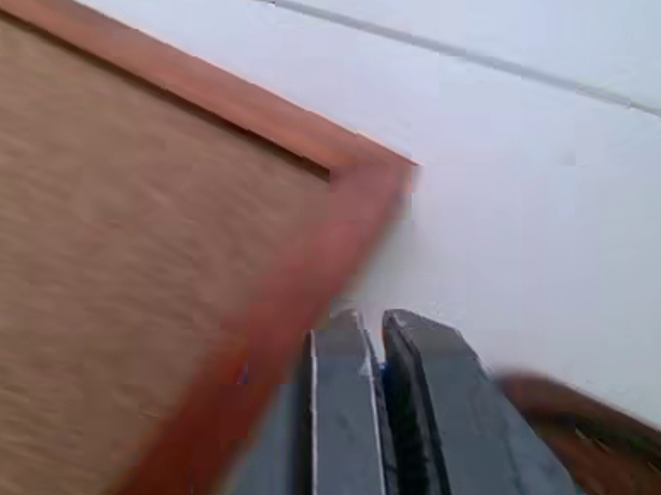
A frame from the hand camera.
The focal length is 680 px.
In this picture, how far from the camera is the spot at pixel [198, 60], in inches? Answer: That's 9.1 in.
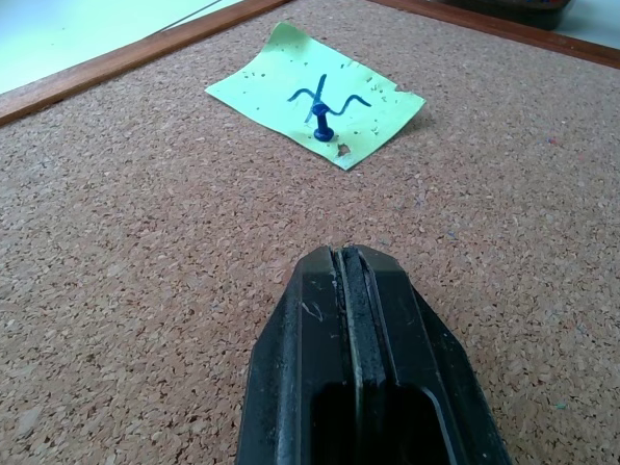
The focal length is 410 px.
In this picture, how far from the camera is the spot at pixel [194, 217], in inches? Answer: That's 4.9 in.
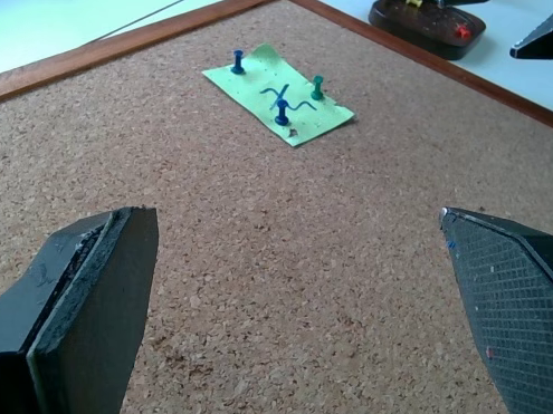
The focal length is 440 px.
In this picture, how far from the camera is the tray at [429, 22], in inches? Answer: That's 14.7 in.
